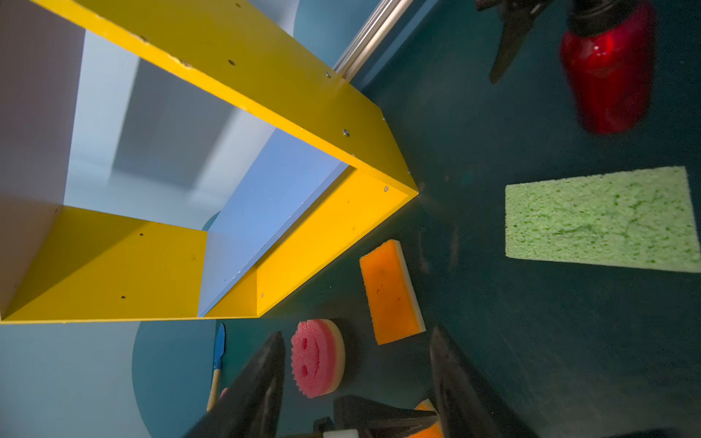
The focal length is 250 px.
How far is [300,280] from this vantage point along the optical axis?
1.681 ft

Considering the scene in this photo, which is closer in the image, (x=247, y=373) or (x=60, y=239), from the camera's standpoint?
(x=247, y=373)

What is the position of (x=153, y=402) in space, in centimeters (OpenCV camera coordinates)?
(-55.2, 52.4, 68.2)

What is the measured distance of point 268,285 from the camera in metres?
0.603

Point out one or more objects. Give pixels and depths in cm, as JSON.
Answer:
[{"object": "red spray bottle", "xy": [607, 68], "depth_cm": 17.4}, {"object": "yellow shelf", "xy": [303, 91], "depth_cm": 28.2}]

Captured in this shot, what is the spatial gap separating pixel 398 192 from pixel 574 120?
0.210m

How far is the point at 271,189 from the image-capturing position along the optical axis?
1.338 feet

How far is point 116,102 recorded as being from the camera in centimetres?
46.1

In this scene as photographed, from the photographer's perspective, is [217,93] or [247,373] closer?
[247,373]

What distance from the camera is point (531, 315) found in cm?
23.7

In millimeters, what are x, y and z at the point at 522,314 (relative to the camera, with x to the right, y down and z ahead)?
(166, 105, 242)

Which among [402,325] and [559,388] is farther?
[402,325]

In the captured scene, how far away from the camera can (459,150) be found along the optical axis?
33.3 cm

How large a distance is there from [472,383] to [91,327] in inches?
39.67

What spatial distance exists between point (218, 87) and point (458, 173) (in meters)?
0.284

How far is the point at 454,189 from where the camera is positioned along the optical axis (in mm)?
324

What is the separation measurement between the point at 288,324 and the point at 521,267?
17.74 inches

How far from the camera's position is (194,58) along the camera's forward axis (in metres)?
0.185
